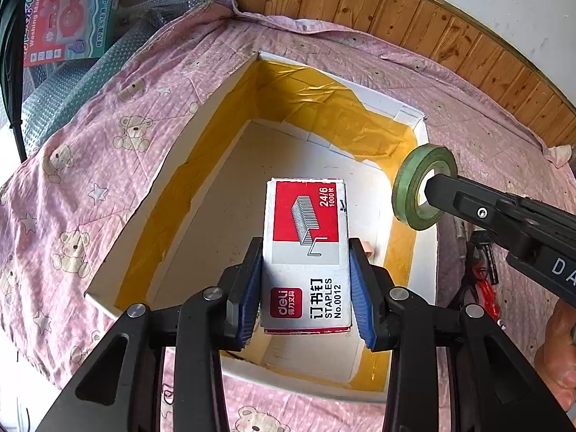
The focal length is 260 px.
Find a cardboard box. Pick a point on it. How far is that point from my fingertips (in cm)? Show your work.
Where the fingertips would meet: pixel (304, 245), depth ~ 13.1 cm
Cardboard box: pixel (306, 256), depth ~ 10.6 cm
Ahead = object depth - fingertip depth = 10.6 - 13.1 = -2.5 cm
Right of the fingertips ~ 0.1 cm
Down from the fingertips ~ -0.2 cm
Straight-line distance = sqrt(ahead**2 + right**2 + down**2) = sqrt((-2.5)**2 + 0.1**2 + (-0.2)**2) = 2.5 cm
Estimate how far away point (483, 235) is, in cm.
32.4
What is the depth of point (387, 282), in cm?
8.6
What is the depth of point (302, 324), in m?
0.09
